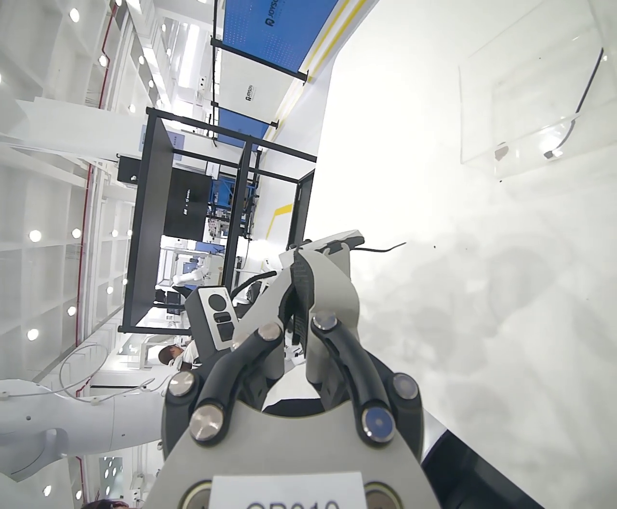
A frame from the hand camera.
Operator: How far off is the white table at [482, 337] from whoever took this picture? (Unit: cm) Tell me briefly.
Robot: That's 18.5 centimeters.
Operator: Looking at this photo, is the spot at pixel [534, 146] or the spot at pixel [45, 308] farther from where the picture was taken? Tell me briefly.
Robot: The spot at pixel [45, 308], by depth.
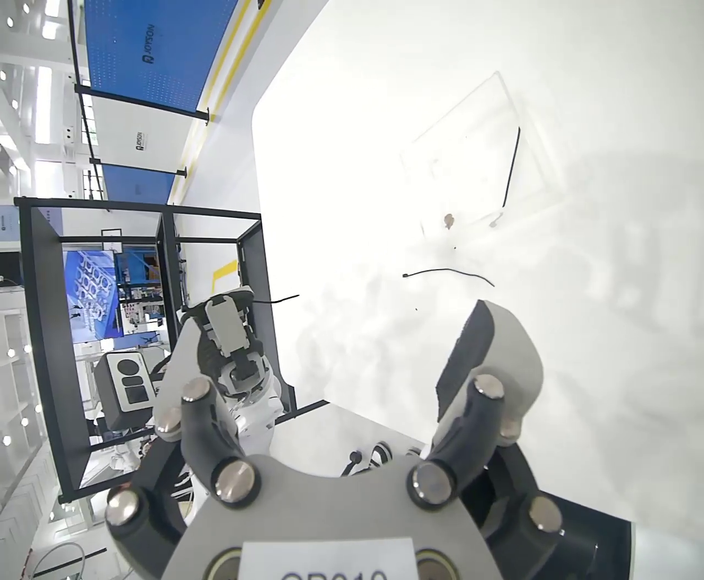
Operator: How far off is the spot at pixel [501, 80] from whoever took this picture? (Unit: cm) Tell me briefly.
Robot: That's 20.2 centimeters.
Operator: Looking at this photo, is the spot at pixel [197, 95] or the spot at pixel [543, 335] farther from where the picture was taken? Tell me briefly.
Robot: The spot at pixel [197, 95], by depth.
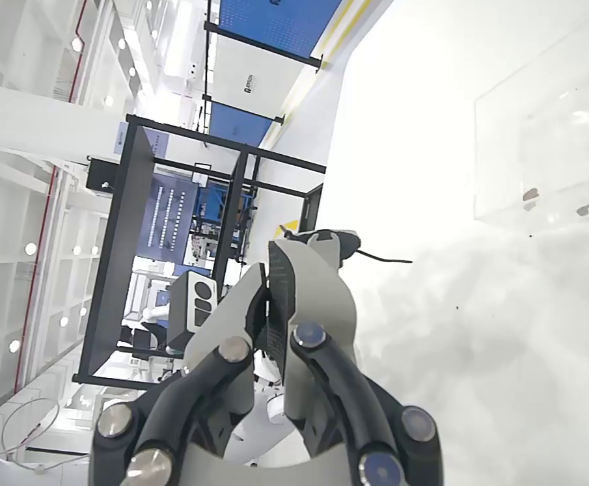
Operator: How far off is the spot at pixel [69, 12] from whoever took this picture? (Unit: cm) Tell me briefly.
Robot: That's 343.3 centimeters.
Operator: Looking at this photo, is the spot at pixel [117, 60] or the spot at pixel [537, 90] farther from where the picture was taken? Tell me briefly.
Robot: The spot at pixel [117, 60], by depth.
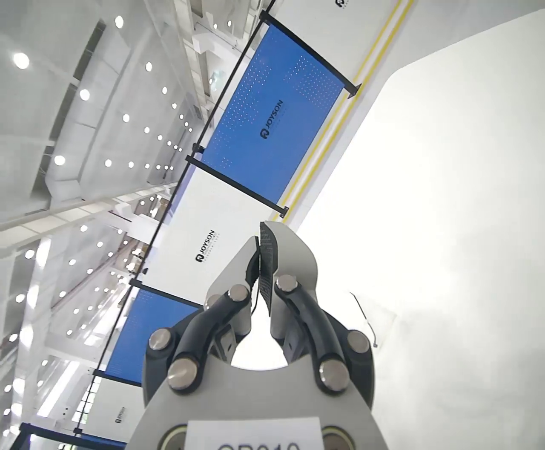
Operator: How far off is the spot at pixel [80, 209] from whoever took this picture? (Unit: cm) Tell me briefly.
Robot: That's 435.2 centimeters.
Operator: Looking at this photo, is the spot at pixel [221, 170] or the spot at pixel [115, 65] farther from where the picture was taken? Tell me briefly.
Robot: The spot at pixel [115, 65], by depth.
